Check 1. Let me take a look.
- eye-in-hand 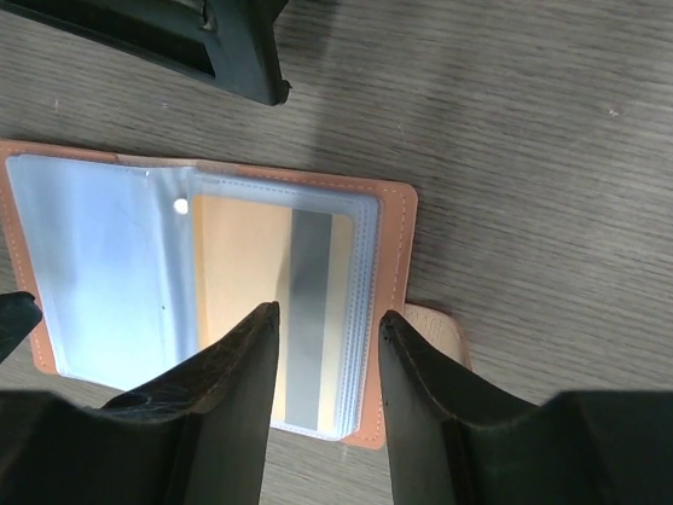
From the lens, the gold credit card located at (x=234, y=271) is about 16.1 centimetres away.
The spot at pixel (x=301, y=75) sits 14.1 centimetres from the camera.
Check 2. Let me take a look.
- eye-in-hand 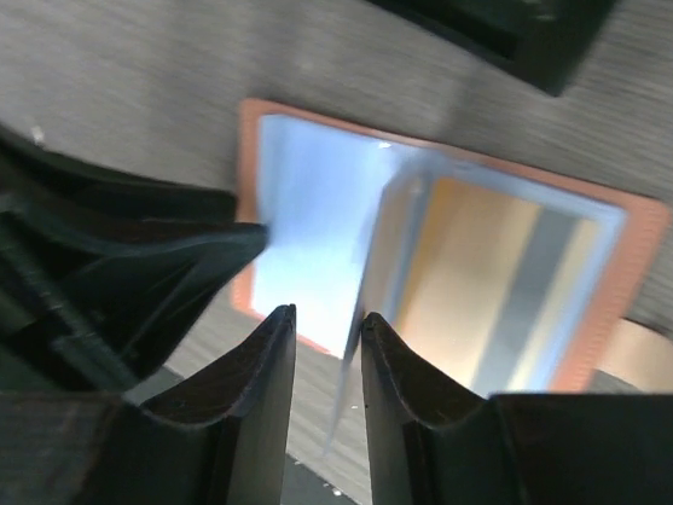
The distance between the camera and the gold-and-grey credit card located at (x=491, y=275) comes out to 16.6 centimetres.
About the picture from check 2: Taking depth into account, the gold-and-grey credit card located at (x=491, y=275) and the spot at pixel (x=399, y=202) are 4.1 centimetres apart.
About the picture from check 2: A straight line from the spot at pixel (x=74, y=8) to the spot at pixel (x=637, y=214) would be 26.0 centimetres long.
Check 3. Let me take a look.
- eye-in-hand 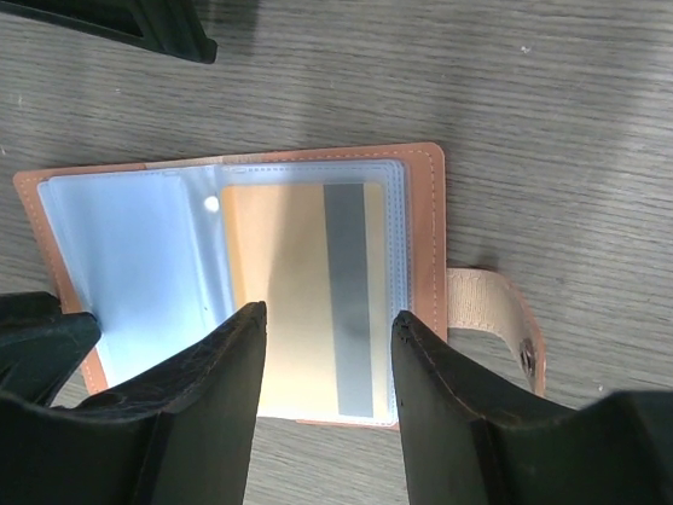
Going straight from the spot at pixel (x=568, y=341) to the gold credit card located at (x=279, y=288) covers 9.9 centimetres.
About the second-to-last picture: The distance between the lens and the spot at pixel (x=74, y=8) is 23.0 centimetres.
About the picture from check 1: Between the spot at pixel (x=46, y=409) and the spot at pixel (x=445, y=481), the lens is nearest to the spot at pixel (x=46, y=409).
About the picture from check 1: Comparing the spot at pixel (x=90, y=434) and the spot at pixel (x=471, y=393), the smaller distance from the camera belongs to the spot at pixel (x=90, y=434).
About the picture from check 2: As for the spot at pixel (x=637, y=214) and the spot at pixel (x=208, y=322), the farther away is the spot at pixel (x=208, y=322).
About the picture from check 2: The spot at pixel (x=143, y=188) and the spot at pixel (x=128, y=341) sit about 5.6 centimetres from each other.
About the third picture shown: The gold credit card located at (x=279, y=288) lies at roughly 16.9 centimetres from the camera.
